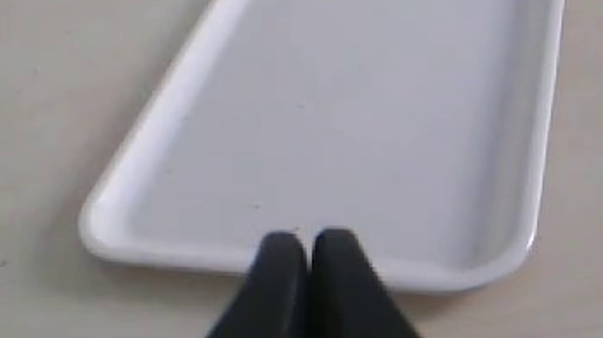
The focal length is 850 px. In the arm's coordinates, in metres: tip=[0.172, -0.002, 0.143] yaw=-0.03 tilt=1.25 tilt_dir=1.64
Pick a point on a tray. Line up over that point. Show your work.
Tray: at (361, 82)
Spot straight below the gripper: below the image
Offset right in the image ≈ -0.022 m
Offset up in the image ≈ 0.241 m
Image right, in the arm's axes = (cos(yaw), sin(yaw)) = (cos(-0.03), sin(-0.03)) = (1.000, -0.030)
Image up, in the arm's axes = (-sin(yaw), cos(yaw)) = (0.030, 1.000)
Move = offset right × image right + offset up × image up = -0.022 × (1.000, -0.030) + 0.241 × (0.030, 1.000) = (-0.015, 0.242) m
New position = tip + move = (0.172, -0.002) + (-0.015, 0.242) = (0.157, 0.240) m
Distance to move = √((-0.015)² + 0.242²) = 0.242 m
Lined up before moving (within 0.02 m)? 0.242 ≥ 0.02, so no
